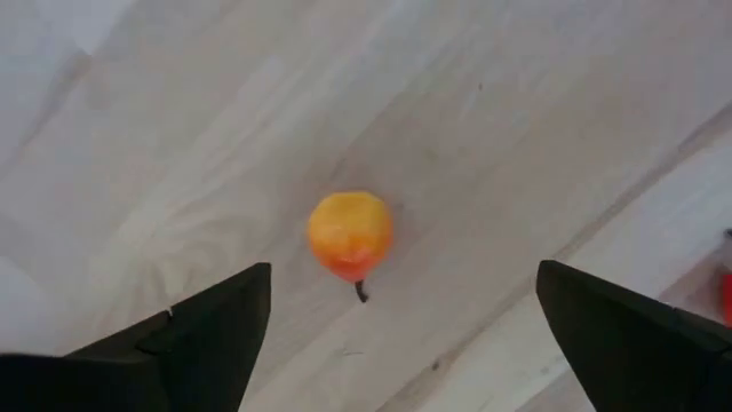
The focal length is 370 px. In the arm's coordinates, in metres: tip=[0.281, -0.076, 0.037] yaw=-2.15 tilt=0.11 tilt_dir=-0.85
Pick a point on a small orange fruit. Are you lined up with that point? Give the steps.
Small orange fruit: pixel (350, 234)
Going straight down, the gripper lands at: (394, 242)
Offset right in the image ≈ -0.015 m
Offset up in the image ≈ 0.005 m
Image right, in the arm's axes = (cos(yaw), sin(yaw)) = (cos(-2.15), sin(-2.15)) = (-0.547, -0.837)
Image up, in the arm's axes = (-sin(yaw), cos(yaw)) = (0.837, -0.547)
Move = offset right × image right + offset up × image up = -0.015 × (-0.547, -0.837) + 0.005 × (0.837, -0.547) = (0.012, 0.010) m
Goal = tip + move = (0.281, -0.076) + (0.012, 0.010) = (0.293, -0.066) m
Distance to move = √(0.012² + 0.010²) = 0.016 m
Lined up (within 0.02 m)? 0.016 < 0.02, so yes
